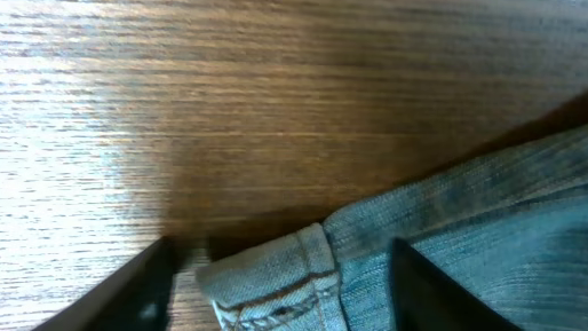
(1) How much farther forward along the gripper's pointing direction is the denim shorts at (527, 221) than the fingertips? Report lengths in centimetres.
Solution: 0.7 centimeters
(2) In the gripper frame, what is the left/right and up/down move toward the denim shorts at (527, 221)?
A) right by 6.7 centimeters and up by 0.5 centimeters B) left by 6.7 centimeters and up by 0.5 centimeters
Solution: A
